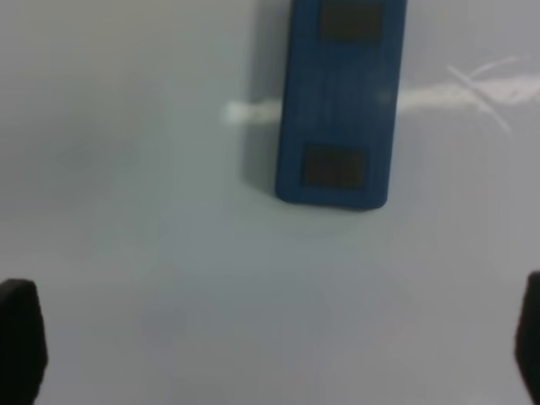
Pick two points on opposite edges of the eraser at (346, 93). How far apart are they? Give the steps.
True span ≈ 5.4 cm
Edge pixels: (284, 88), (396, 98)
Span in the image = √((396 − 284)² + (98 − 88)²) = 112 px
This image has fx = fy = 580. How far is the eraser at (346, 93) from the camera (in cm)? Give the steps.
Depth = focal length × true span ÷ span in the image = 580 × 5.4 ÷ 112 = 28.0 cm
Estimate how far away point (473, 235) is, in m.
0.297
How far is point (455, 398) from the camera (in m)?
0.304
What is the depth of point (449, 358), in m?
0.302
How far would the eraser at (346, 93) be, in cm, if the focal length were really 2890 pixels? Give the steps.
Depth = focal length × true span ÷ span in the image = 2890 × 5.4 ÷ 112 = 139.3 cm
